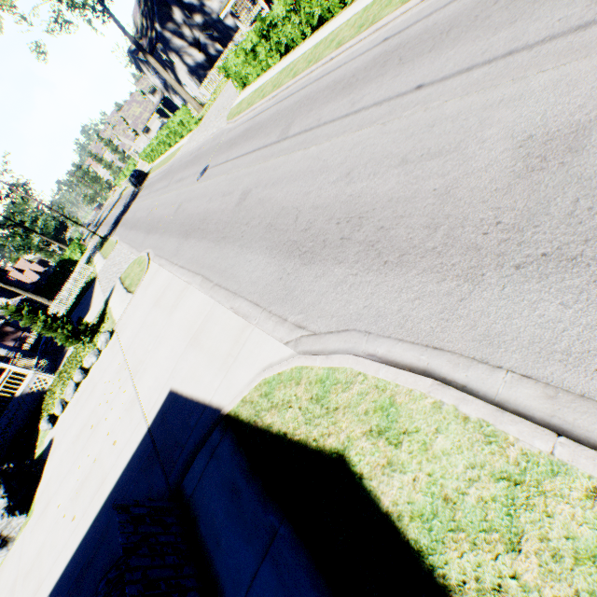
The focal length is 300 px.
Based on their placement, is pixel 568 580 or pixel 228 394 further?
pixel 228 394

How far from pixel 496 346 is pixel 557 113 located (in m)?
3.01

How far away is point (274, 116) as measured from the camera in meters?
11.9

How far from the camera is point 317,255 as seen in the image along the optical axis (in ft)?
17.9

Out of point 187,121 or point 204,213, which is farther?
point 187,121

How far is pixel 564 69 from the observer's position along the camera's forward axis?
3.78 m

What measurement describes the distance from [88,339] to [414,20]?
731 inches

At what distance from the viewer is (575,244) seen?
2803mm

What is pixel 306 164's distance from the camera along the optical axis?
7633 mm

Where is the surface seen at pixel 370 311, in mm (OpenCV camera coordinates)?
(975, 170, 4027)

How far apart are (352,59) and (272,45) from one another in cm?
884

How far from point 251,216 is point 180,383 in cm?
477

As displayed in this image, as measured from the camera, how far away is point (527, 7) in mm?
4805

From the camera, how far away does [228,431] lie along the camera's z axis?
469 centimetres

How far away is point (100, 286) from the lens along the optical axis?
21.7 meters

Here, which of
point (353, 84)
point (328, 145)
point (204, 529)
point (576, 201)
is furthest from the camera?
point (353, 84)

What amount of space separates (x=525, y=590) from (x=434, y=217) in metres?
3.69

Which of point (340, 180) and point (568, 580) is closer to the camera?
point (568, 580)

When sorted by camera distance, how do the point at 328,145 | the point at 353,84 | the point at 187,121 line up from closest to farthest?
the point at 328,145
the point at 353,84
the point at 187,121

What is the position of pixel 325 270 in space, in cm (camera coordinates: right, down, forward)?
(45, -49, 509)

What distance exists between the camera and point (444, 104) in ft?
16.6

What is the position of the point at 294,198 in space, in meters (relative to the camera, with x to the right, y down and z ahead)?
(-0.10, -2.41, 7.18)

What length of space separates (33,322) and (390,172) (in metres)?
15.9
